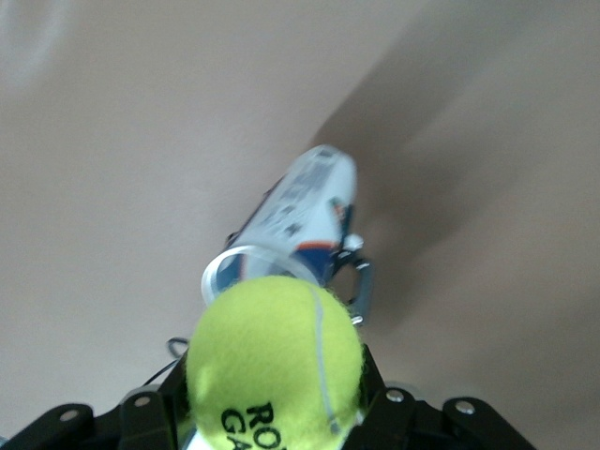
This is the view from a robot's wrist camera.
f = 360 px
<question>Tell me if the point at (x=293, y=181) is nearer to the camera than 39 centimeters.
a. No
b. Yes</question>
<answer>b</answer>
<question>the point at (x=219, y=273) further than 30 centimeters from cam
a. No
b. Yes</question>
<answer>a</answer>
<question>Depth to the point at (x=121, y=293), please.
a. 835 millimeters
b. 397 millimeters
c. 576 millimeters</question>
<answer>c</answer>
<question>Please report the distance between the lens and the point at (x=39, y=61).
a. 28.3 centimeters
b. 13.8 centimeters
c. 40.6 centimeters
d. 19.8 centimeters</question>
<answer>c</answer>
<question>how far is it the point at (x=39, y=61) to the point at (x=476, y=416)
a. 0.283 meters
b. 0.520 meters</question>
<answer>b</answer>
